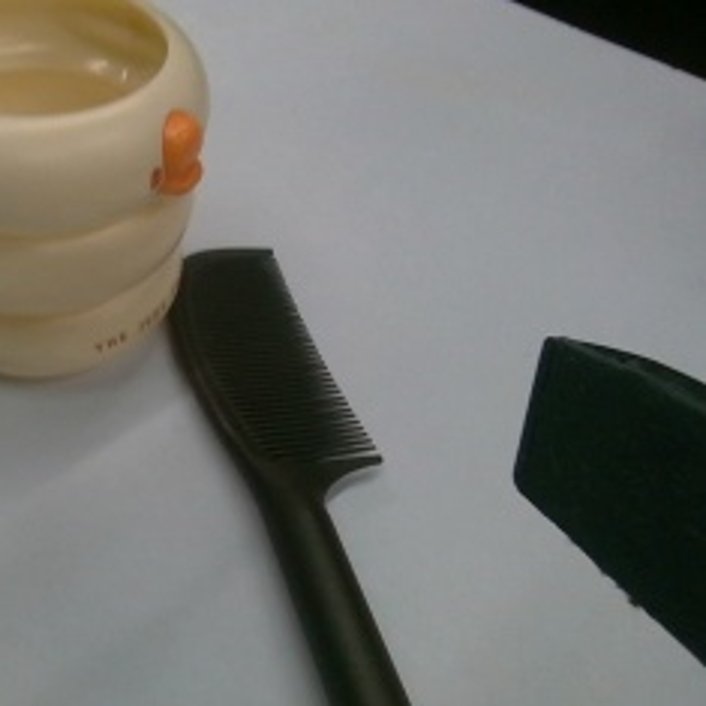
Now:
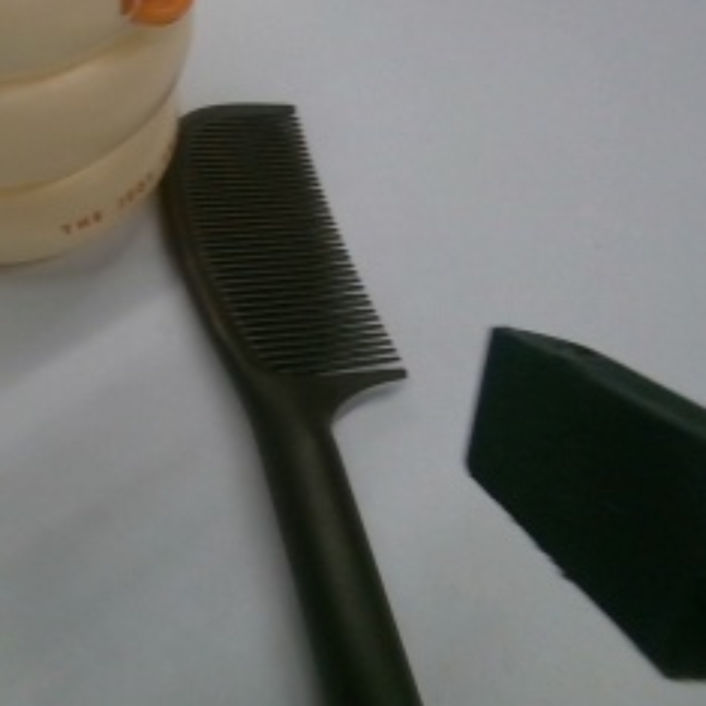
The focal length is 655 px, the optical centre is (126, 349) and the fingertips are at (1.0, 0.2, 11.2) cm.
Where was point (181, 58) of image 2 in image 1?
[186, 219]
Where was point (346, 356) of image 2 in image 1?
[332, 446]
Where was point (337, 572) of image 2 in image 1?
[341, 621]
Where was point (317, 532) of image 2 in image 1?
[321, 590]
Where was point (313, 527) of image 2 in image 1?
[318, 585]
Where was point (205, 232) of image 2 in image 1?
[208, 345]
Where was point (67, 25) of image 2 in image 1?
[111, 197]
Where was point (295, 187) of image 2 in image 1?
[278, 312]
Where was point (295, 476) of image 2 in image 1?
[299, 544]
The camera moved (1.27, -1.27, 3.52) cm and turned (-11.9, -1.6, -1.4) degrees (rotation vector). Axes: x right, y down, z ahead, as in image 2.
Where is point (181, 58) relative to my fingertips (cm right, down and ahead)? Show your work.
Same point in image 1: (186, 219)
Lens distortion: small
With the camera's turn undone = (186, 219) rotated by (11.9, 1.6, 1.4) degrees = (214, 71)
Shift in x = 214 - 181 = 33 px
Pixels from centre = 214 - 126 = 88 px
Depth = (focal length * move right - pixels from centre * move ahead) / shift = (655 * 1.27 - 88 * 3.52) / 33 = (831.85 - 309.76) / 33 = 522.09 / 33 = 15.8 cm
Right of the camera = (x - centre x) * depth / focal length = (181 - 126) * 15.8 / 655 = 1.3 cm
Down from the camera = (y - centre y) * depth / focal length = (58 - 349) * 15.8 / 655 = -7.0 cm
Offset = (right, down, depth) - fingertips = (1.3, -7.0, 15.8) - (1.0, 0.2, 11.2) = (0.3, -7.2, 4.6) cm
Would closing now pinch that exact spot? no
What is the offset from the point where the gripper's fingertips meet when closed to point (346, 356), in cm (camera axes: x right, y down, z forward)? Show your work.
Same point in image 1: (332, 446)
Lens distortion: small
With the camera's turn undone = (332, 446) rotated by (11.9, 1.6, 1.4) degrees = (349, 315)
Shift in y = 315 - 356 = -41 px
Pixels from centre = 315 - 349 = -34 px
Depth = (focal length * move down - pixels from centre * move ahead) / shift = (655 * (-1.27) - (-34) * 3.52) / (-41) = (-831.85 - (-119.68)) / (-41) = -712.17 / (-41) = 17.4 cm
Right of the camera = (x - centre x) * depth / focal length = (346 - 126) * 17.4 / 655 = 5.8 cm
Down from the camera = (y - centre y) * depth / focal length = (356 - 349) * 17.4 / 655 = 0.2 cm
Offset = (right, down, depth) - fingertips = (5.8, 0.2, 17.4) - (1.0, 0.2, 11.2) = (4.8, 0.0, 6.2) cm
Would closing now pinch that exact spot? no
